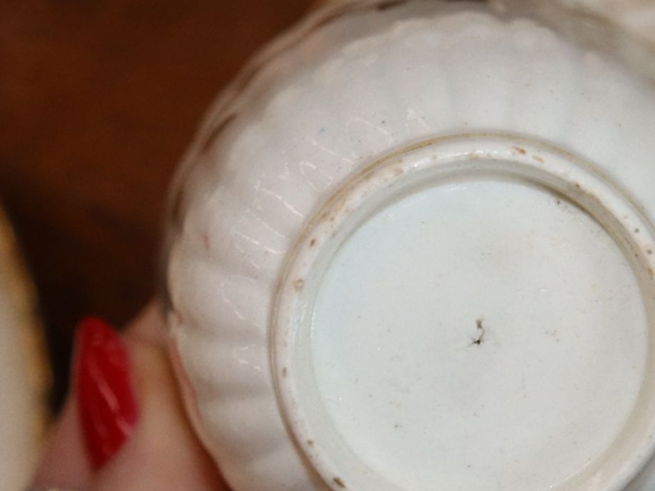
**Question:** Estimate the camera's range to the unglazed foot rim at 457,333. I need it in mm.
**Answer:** I'd estimate 173 mm.

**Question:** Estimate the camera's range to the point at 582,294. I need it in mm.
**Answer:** I'd estimate 174 mm.

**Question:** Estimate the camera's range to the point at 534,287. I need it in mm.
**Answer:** I'd estimate 173 mm.

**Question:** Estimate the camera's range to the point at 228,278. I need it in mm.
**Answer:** I'd estimate 177 mm.

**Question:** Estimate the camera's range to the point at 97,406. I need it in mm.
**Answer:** I'd estimate 223 mm.

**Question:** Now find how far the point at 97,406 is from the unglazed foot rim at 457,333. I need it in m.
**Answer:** Just about 0.078 m.

